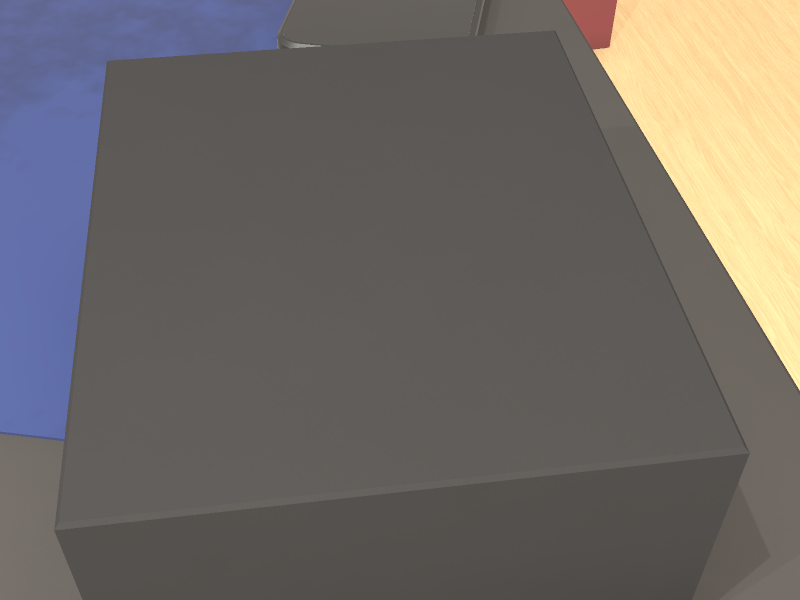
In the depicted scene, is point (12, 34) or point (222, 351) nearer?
point (222, 351)

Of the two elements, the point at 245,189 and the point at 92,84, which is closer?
the point at 245,189

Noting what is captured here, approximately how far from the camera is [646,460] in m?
0.17

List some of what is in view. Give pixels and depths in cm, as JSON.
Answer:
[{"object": "box", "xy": [380, 340], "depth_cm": 19.0}]

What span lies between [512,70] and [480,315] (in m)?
0.08

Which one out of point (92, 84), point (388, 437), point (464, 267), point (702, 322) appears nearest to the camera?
point (388, 437)

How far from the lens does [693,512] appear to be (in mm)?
184

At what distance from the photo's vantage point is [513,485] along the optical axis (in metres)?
0.17

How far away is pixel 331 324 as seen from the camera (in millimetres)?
192

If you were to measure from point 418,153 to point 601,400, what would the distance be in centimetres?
7.6

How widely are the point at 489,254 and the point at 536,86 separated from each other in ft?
0.20

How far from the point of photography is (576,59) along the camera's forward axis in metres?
0.37

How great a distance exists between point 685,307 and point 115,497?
0.563 ft

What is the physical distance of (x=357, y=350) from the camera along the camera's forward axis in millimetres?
188

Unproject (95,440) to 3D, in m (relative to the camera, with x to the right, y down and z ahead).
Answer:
(-0.050, 0.023, 0.173)

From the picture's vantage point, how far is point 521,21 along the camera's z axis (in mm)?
388

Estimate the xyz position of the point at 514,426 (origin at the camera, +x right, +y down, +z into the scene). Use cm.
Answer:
(1.9, 2.1, 17.6)

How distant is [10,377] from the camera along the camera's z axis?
26.3 cm
